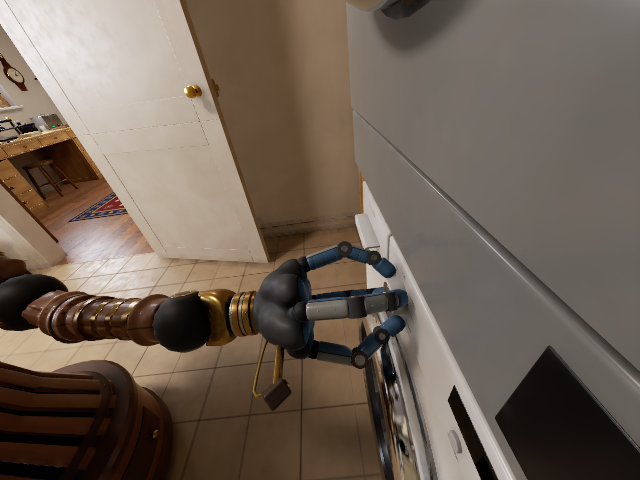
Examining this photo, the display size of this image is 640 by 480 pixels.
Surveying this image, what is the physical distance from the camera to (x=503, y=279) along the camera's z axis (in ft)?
0.354

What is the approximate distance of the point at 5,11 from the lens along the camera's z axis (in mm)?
1050

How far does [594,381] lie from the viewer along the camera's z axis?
74 mm

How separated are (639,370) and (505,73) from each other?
0.099 metres

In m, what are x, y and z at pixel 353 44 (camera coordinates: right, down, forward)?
(0.049, -0.288, 0.359)

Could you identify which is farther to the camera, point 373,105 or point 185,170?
point 185,170

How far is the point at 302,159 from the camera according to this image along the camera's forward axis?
5.196 feet

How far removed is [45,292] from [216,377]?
30.81 inches

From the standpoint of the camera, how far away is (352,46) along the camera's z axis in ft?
1.208

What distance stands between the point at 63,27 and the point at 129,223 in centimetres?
180.8

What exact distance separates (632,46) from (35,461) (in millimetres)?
1120

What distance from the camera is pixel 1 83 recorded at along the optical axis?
3.386 metres

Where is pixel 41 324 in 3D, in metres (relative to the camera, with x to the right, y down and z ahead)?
(-0.480, 0.146, 0.420)

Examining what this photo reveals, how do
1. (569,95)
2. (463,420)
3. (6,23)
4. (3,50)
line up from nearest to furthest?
(569,95) → (463,420) → (6,23) → (3,50)

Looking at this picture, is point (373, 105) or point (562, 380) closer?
point (562, 380)

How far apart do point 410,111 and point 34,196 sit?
4.652 meters

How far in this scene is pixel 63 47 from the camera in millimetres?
1090

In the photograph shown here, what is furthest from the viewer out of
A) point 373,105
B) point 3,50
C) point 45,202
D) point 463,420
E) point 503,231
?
point 3,50

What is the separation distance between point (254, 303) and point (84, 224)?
10.934ft

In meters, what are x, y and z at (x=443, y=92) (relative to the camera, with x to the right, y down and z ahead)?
(0.067, -0.081, 0.133)

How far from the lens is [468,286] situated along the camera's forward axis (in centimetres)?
13.7

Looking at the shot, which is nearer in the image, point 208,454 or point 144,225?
point 208,454

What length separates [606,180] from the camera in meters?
0.062
